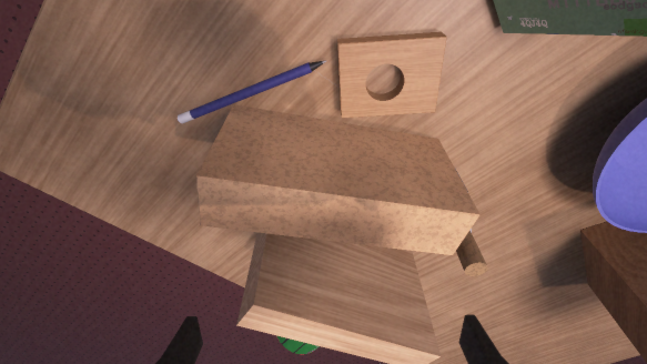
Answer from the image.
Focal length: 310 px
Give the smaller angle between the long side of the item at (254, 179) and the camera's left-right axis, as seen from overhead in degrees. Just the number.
10
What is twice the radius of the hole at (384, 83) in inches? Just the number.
1
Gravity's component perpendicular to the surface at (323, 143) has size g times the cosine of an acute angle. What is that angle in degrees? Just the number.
90
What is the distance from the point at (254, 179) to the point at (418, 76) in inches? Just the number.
5
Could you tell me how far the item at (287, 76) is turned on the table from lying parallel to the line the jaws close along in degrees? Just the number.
21
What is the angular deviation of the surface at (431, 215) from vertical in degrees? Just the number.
89
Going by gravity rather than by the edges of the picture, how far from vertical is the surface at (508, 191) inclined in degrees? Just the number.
90
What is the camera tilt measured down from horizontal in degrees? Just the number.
50
